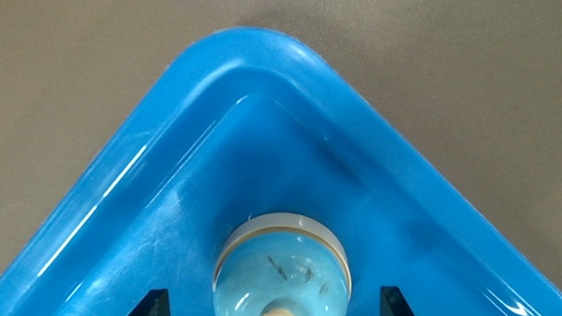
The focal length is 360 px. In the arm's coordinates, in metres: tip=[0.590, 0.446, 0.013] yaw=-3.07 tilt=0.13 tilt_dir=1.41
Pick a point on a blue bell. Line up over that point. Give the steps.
Blue bell: pixel (283, 287)
Spot straight below the gripper: (274, 294)
Gap right in the image ≈ 0.006 m
Gap up in the image ≈ 0.017 m
Image right, in the arm's axes = (cos(yaw), sin(yaw)) = (cos(-3.07), sin(-3.07)) = (-0.997, -0.072)
Image up, in the arm's axes = (-sin(yaw), cos(yaw)) = (0.072, -0.997)
Move = gap right × image right + gap up × image up = 0.006 × (-0.997, -0.072) + 0.017 × (0.072, -0.997) = (-0.005, -0.017) m
Goal = tip + move = (0.590, 0.446) + (-0.005, -0.017) = (0.585, 0.429) m
Length of the move = √((-0.005)² + (-0.017)²) = 0.018 m
Already lined up (within 0.02 m)? 0.018 < 0.02, so yes
